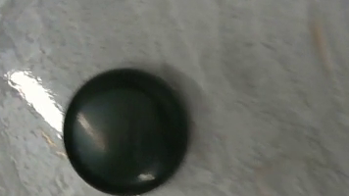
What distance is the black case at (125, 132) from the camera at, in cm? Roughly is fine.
14

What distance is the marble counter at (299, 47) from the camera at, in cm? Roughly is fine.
14

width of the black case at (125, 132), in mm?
48

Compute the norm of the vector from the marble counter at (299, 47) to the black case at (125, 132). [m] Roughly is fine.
0.07

